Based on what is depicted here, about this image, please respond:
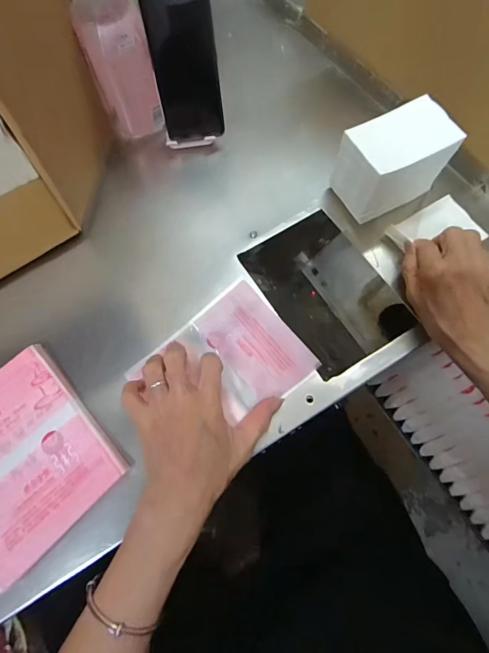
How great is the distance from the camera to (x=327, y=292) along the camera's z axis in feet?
1.935

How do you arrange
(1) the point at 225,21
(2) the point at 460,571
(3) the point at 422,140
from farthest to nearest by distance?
(2) the point at 460,571
(1) the point at 225,21
(3) the point at 422,140

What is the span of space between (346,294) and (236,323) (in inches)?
9.70

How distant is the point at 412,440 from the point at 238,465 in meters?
0.238

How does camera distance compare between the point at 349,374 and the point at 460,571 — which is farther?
the point at 460,571

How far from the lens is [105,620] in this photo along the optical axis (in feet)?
0.972

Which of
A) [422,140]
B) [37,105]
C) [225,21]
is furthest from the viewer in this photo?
[225,21]

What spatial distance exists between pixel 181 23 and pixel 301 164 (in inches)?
8.58

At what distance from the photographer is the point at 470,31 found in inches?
13.92

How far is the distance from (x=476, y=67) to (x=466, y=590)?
1.033m

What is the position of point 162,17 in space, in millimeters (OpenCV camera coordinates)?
(-91, -340, 363)

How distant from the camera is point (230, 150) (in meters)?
0.488

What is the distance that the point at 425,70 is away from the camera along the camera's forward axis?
411 millimetres

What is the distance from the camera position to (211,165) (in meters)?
0.497

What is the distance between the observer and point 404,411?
18.52 inches

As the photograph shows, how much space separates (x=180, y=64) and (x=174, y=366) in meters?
0.355

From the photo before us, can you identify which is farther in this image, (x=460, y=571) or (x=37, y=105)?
(x=460, y=571)

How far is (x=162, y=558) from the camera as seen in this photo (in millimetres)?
297

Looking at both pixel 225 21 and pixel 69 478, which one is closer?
pixel 69 478

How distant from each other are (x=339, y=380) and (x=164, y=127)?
384 millimetres

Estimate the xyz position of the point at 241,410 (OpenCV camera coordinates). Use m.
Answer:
(-0.004, 0.077, 0.368)

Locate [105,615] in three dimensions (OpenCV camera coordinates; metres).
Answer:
(-0.103, 0.208, 0.296)

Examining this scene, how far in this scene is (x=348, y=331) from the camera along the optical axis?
57.4cm
